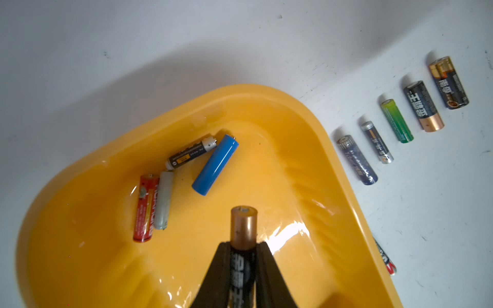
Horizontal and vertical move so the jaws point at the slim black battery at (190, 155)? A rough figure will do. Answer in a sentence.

You'd go 42 mm left and 24 mm up.

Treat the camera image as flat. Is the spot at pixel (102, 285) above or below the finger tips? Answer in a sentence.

In the camera image, the spot at pixel (102, 285) is below the finger tips.

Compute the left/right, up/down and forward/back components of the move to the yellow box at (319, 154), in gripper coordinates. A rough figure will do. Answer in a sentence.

The TCP reaches the yellow box at (319, 154) after a tool-frame translation of 48 mm right, 36 mm up and 36 mm forward.

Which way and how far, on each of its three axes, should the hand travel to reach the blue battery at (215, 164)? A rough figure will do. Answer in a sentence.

The blue battery at (215, 164) is 23 mm left, 18 mm up and 55 mm forward.

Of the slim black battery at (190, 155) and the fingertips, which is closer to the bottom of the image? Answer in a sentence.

The fingertips are nearer the bottom of the image than the slim black battery at (190, 155).

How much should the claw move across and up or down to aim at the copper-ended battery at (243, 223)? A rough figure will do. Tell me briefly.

About 0 mm left and 24 mm up.

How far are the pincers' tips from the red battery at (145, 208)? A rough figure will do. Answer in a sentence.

I'd put it at 85 mm.

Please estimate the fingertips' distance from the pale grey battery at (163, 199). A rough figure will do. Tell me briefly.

Looks like 78 mm.

